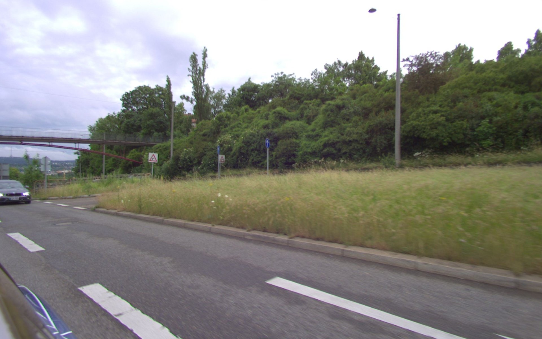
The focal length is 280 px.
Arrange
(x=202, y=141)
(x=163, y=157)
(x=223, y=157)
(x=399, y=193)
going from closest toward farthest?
(x=399, y=193)
(x=223, y=157)
(x=202, y=141)
(x=163, y=157)

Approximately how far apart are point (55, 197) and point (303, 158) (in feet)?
66.2

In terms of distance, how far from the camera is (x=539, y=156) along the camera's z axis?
15402 mm

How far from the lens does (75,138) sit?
1888 inches

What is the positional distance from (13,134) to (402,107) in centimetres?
5319

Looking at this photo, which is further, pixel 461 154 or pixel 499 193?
pixel 461 154

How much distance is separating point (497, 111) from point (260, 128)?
22121mm

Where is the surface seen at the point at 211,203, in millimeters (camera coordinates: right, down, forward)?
(-1477, 915, 7538)

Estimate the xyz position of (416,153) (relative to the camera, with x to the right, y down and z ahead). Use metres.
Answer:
(11.18, -1.10, 21.00)

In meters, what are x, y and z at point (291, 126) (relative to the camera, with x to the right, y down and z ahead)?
(2.63, -4.31, 30.14)

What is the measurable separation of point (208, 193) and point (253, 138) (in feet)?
82.8

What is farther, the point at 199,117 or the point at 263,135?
the point at 199,117

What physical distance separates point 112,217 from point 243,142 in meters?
23.1

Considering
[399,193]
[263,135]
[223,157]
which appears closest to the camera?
[399,193]

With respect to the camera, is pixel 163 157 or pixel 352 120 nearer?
pixel 352 120

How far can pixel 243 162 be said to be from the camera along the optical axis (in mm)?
33531

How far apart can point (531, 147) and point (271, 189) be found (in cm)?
1760

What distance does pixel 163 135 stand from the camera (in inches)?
2424

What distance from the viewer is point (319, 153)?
26394 millimetres

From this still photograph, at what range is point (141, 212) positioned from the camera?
1027 cm

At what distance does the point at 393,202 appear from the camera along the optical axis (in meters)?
5.35

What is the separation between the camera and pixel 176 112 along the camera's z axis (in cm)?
6904

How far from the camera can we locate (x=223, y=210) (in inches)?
303
